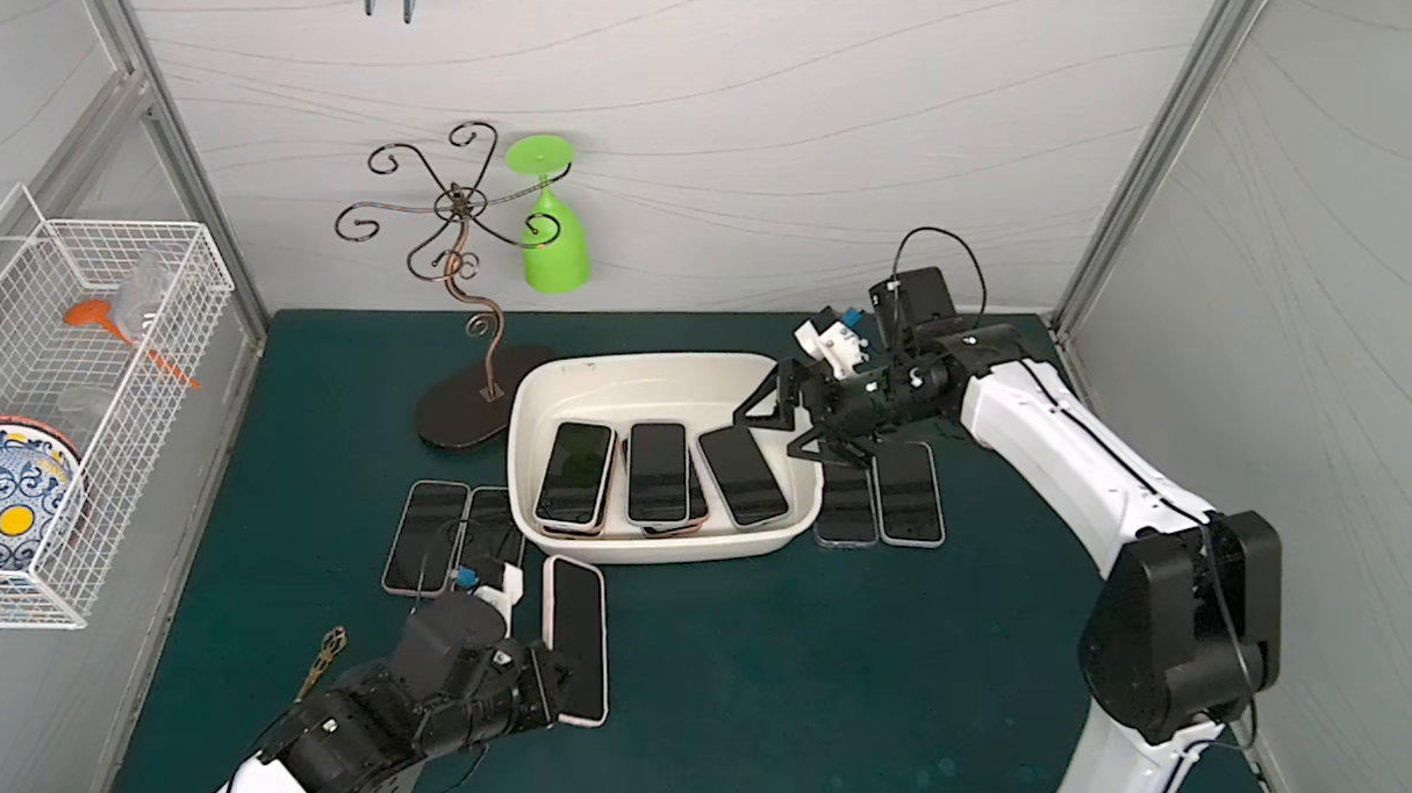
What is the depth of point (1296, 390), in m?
0.841
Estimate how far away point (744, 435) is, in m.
1.092
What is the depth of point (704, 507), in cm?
101.0
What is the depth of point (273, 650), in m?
0.916
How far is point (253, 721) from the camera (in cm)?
55.8
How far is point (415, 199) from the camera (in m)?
0.935
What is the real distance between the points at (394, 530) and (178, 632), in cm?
25.0
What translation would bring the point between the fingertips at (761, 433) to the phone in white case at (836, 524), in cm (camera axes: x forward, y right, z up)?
13.9, 11.0, -11.3
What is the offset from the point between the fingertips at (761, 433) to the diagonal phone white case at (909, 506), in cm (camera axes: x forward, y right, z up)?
15.0, 20.0, -9.4
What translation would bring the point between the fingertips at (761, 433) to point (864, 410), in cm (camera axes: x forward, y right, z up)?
-10.4, 7.7, 2.5
